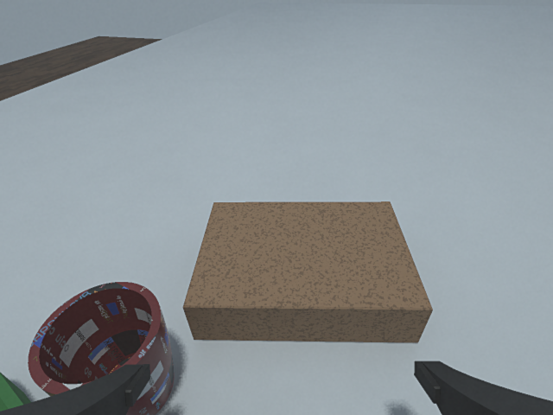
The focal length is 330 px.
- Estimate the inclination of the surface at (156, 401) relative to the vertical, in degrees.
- 9°.
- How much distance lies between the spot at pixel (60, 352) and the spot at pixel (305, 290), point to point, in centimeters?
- 12.1 centimeters.
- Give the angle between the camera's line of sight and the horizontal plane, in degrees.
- 38°.
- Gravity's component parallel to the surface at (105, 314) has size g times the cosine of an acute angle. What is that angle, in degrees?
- 4°.
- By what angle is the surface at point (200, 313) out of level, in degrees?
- 90°.
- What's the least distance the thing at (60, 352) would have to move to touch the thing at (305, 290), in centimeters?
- 1.2 centimeters.
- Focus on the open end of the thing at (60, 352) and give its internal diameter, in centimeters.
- 4.5 centimeters.
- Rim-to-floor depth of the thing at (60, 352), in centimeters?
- 5.3 centimeters.
